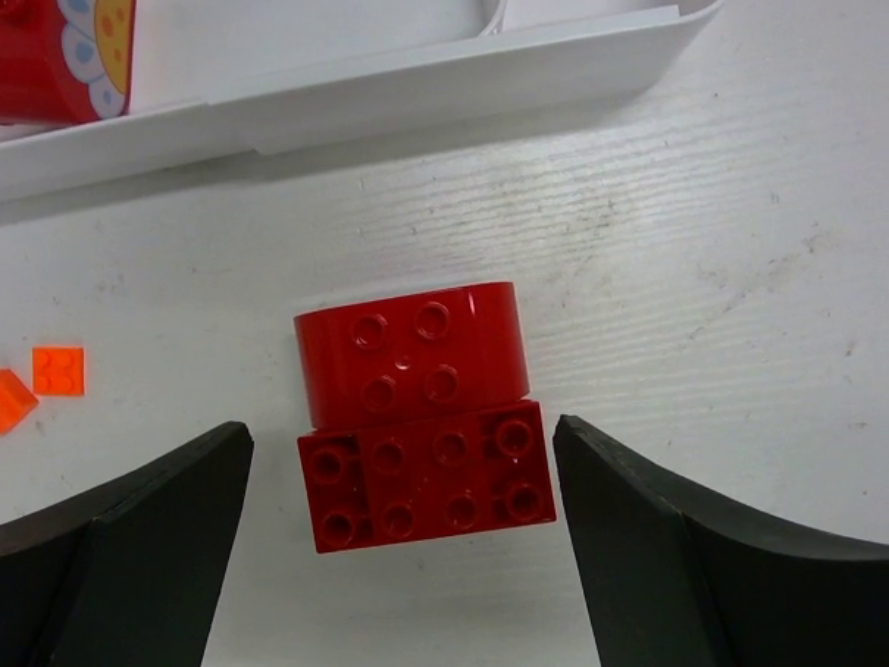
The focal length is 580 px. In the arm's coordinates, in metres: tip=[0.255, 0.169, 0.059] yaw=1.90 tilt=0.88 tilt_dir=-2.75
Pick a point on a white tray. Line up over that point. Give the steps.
White tray: at (394, 69)
Going straight down, the gripper lands at: (401, 431)
Error right in the picture ≈ 0.000 m
Error up in the picture ≈ 0.088 m
Picture right, in the arm's axes = (cos(yaw), sin(yaw)) = (cos(1.90), sin(1.90)) = (-0.323, 0.946)
Picture up, in the arm's axes = (-sin(yaw), cos(yaw)) = (-0.946, -0.323)
Move = error right * picture right + error up * picture up = 0.000 * (-0.323, 0.946) + 0.088 * (-0.946, -0.323) = (-0.083, -0.028) m
Goal = tip + move = (0.255, 0.169) + (-0.083, -0.028) = (0.172, 0.141) m
Length of the move = sqrt((-0.083)^2 + (-0.028)^2) = 0.088 m
Lined up before the move (within 0.02 m)? 0.088 >= 0.02, so no
